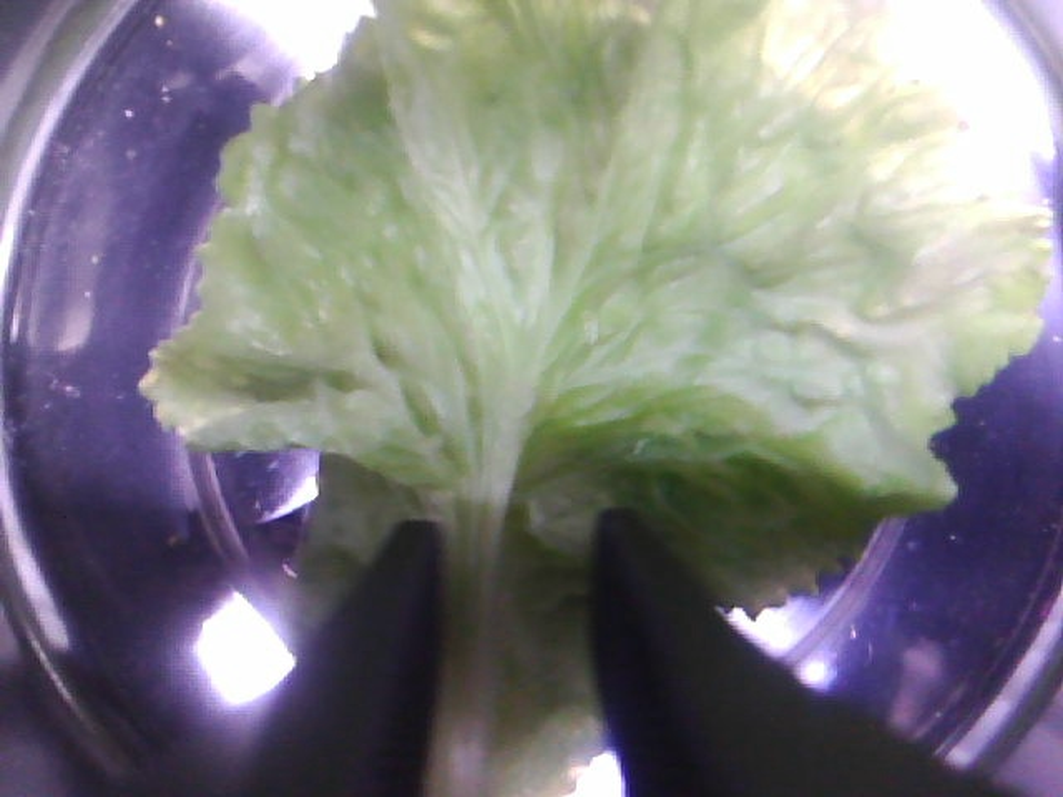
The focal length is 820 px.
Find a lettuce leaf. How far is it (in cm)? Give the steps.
Location: (615, 283)
Edge pixels: (312, 513), (908, 67)
Span in pixels = √((908 − 312)² + (513 − 67)²) = 744 px
Real span ≈ 10.5 cm
Distance = focal length × real span / span in pixels = 820 × 10.5 / 744 = 11.6 cm
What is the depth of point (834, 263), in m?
0.112
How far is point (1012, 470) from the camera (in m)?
0.139
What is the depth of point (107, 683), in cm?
14.0
